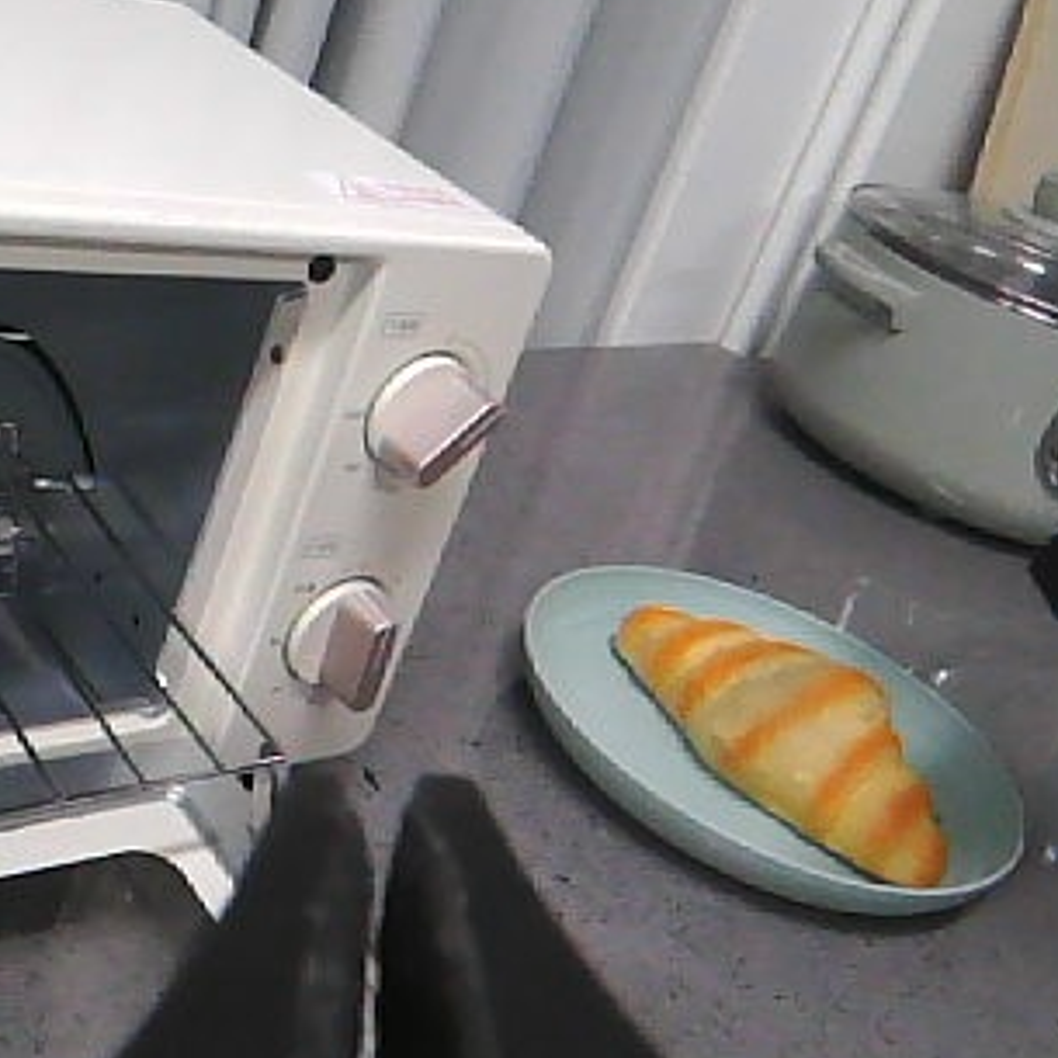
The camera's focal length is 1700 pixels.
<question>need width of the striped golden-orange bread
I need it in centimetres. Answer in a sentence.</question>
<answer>The physical width of the striped golden-orange bread comes out to 6.0 centimeters.</answer>
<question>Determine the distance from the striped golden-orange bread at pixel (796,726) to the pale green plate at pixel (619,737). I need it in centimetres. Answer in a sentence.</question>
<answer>The estimated distance from the pale green plate at pixel (619,737) to the striped golden-orange bread at pixel (796,726) is 6.3 centimeters.</answer>
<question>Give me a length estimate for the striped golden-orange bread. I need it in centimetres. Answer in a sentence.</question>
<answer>At full length, the striped golden-orange bread measures close to 13.6 centimeters.</answer>
